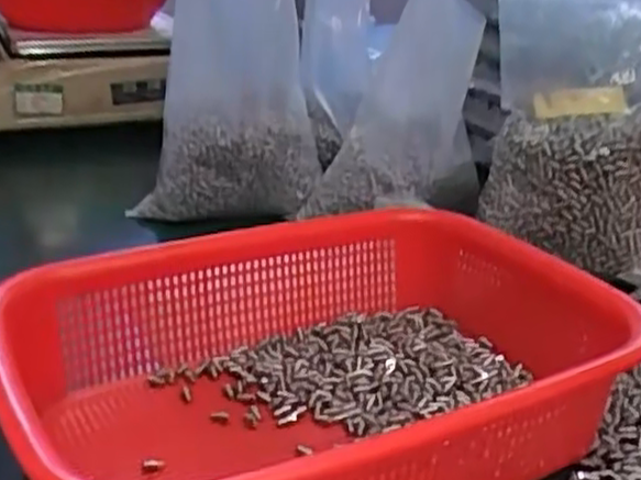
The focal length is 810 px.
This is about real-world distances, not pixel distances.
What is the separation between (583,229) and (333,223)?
178 millimetres

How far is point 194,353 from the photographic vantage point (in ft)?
1.55

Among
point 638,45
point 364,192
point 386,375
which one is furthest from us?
point 364,192

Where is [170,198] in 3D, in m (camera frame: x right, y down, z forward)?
(-0.127, -0.036, 0.699)

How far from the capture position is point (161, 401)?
0.44 metres

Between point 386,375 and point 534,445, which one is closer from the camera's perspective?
point 534,445

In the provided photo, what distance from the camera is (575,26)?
60.1 centimetres

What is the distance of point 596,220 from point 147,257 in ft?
0.98

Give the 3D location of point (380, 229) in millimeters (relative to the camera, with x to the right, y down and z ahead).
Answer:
(38, -7, 510)

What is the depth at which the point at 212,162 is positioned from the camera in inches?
26.62

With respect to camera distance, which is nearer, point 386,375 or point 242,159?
point 386,375

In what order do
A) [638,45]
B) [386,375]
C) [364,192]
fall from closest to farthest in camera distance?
[386,375] → [638,45] → [364,192]

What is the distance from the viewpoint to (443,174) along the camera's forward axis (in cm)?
61.3

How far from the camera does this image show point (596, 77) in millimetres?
532

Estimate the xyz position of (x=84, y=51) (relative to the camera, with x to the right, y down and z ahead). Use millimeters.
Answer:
(-278, -222, 967)

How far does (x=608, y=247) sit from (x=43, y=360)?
37.0 centimetres

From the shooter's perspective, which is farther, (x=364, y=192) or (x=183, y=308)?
(x=364, y=192)

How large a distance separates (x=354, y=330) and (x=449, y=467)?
0.400ft

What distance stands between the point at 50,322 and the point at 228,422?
4.10 inches

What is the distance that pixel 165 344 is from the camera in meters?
0.46

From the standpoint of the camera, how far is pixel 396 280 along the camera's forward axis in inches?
20.44

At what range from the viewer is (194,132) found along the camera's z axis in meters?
0.68

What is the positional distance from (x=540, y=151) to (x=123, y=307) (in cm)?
29.5
